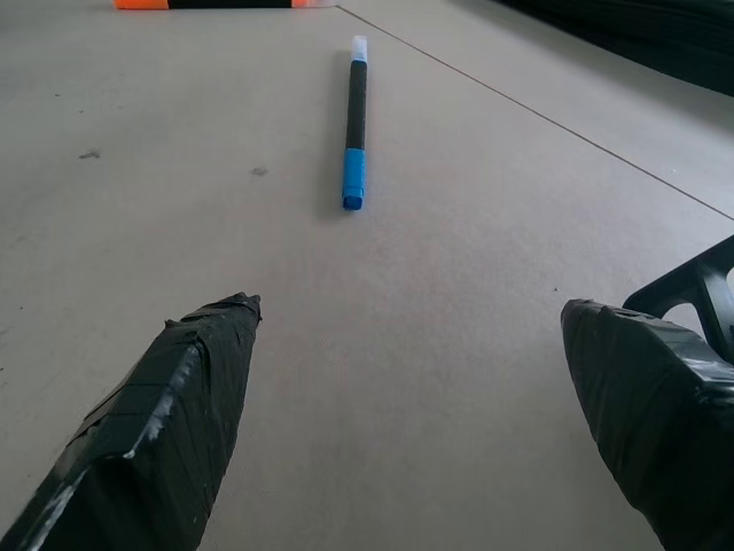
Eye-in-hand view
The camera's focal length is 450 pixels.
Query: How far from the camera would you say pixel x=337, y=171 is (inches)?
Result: 8.0
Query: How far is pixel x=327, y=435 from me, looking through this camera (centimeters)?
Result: 12.9
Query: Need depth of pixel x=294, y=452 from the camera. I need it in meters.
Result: 0.124
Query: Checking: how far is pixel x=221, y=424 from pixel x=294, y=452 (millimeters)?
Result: 52
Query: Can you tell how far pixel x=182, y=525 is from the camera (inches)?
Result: 2.5
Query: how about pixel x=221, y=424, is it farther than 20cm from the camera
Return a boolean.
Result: false
